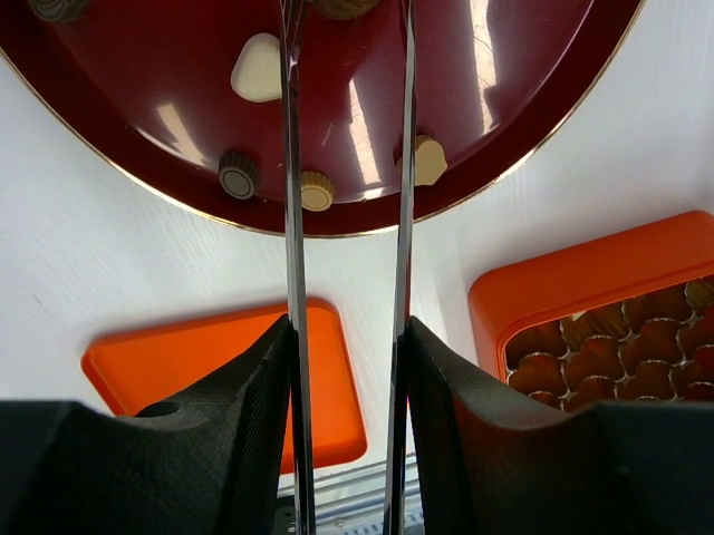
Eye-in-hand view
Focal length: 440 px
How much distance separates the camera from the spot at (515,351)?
~0.30 meters
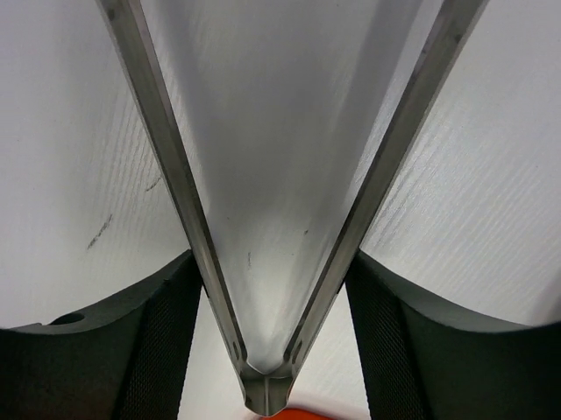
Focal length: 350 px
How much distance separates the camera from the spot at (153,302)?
~0.09 meters
